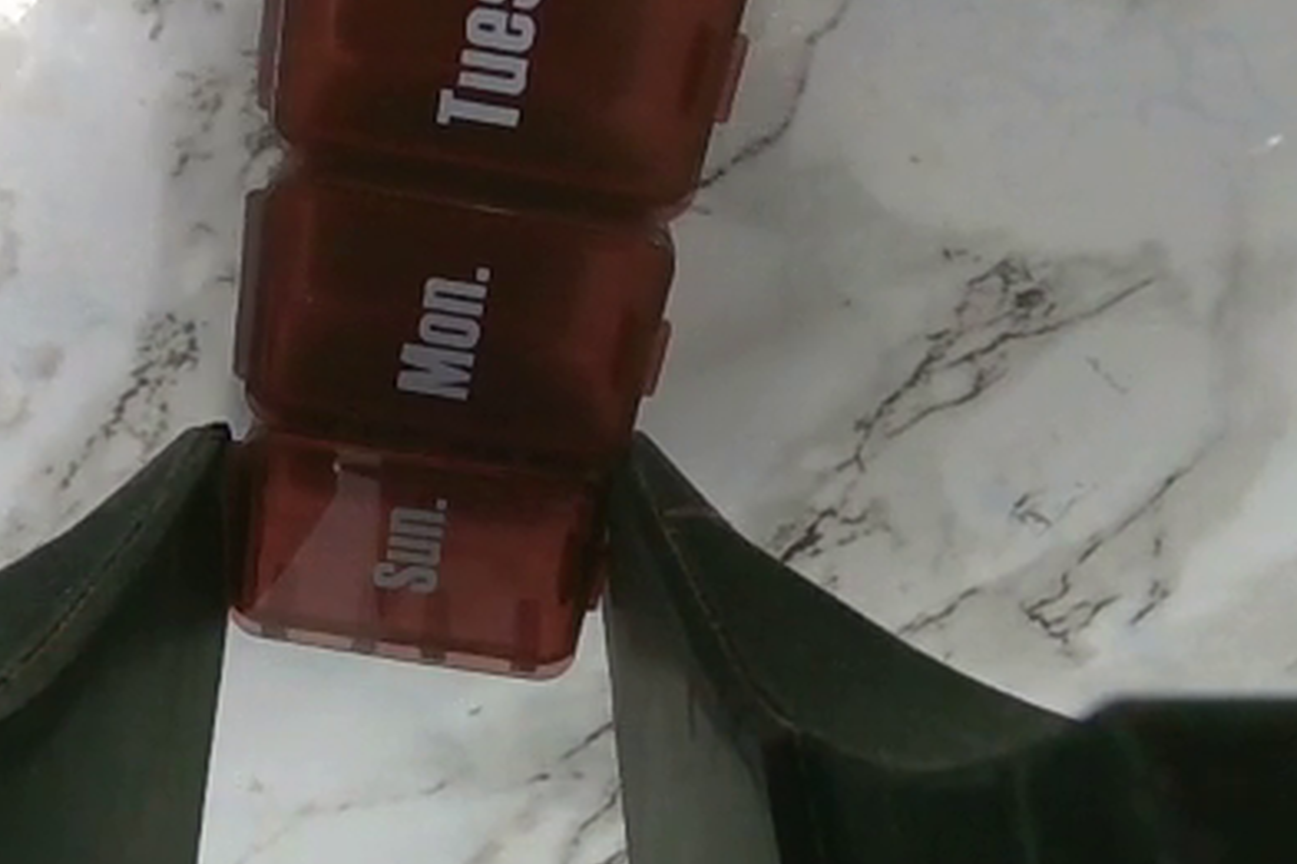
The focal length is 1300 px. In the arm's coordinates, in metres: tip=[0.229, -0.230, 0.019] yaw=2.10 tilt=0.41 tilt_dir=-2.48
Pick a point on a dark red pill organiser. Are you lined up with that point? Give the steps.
Dark red pill organiser: pixel (501, 24)
Going straight down, the gripper lands at: (420, 460)
Gap right in the picture ≈ 0.009 m
Gap up in the picture ≈ 0.056 m
Picture right, in the arm's axes = (cos(yaw), sin(yaw)) = (cos(2.10), sin(2.10)) = (-0.505, 0.863)
Picture up, in the arm's axes = (-sin(yaw), cos(yaw)) = (-0.863, -0.505)
Move = gap right × picture right + gap up × picture up = 0.009 × (-0.505, 0.863) + 0.056 × (-0.863, -0.505) = (-0.053, -0.021) m
New position = tip + move = (0.229, -0.230) + (-0.053, -0.021) = (0.176, -0.251) m
Distance to move = √((-0.053)² + (-0.021)²) = 0.057 m
Lined up (within 0.02 m)? 0.057 ≥ 0.02, so no
